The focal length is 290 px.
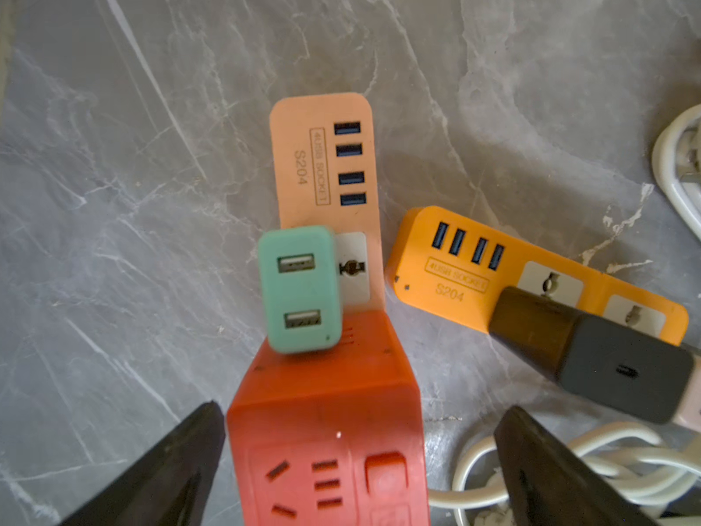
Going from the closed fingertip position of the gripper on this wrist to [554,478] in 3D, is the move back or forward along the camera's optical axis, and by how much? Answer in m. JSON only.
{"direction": "back", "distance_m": 0.026}

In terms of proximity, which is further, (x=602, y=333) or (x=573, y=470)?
(x=602, y=333)

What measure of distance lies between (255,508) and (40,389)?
7.20 inches

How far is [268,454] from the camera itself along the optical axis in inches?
3.58

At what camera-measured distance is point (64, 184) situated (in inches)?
6.59

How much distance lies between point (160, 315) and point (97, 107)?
0.375ft

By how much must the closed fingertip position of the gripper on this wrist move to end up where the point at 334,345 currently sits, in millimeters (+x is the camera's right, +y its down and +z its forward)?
(-7, -21, 8)

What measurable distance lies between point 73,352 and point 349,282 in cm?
17.4

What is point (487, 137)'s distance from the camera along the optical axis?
0.170m

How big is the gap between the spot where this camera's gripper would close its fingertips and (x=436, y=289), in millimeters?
78

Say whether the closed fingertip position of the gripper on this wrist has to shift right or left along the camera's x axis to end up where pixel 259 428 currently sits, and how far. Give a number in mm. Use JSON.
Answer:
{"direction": "left", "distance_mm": 29}

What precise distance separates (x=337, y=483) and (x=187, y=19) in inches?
8.51

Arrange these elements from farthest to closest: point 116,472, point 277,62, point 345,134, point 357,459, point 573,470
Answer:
point 116,472 → point 277,62 → point 345,134 → point 357,459 → point 573,470

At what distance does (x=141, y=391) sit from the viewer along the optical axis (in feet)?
0.607

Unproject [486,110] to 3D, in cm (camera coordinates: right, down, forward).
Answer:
(7.9, -8.3, 16.8)

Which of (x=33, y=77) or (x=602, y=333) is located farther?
(x=33, y=77)

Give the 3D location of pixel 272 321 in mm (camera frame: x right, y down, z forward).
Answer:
(-27, 19, 102)

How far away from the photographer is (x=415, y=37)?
0.162 m

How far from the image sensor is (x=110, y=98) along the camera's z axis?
0.162 metres

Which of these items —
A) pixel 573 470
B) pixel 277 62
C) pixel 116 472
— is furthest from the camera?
pixel 116 472

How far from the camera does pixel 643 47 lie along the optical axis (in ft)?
0.542

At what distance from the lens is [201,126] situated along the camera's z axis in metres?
0.165

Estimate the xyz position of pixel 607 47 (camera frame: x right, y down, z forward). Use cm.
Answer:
(15.0, -11.8, 16.5)

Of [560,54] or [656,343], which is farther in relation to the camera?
[560,54]

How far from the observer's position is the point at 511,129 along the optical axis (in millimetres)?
169

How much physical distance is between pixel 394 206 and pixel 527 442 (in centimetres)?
12.3

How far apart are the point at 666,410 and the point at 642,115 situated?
0.524 feet
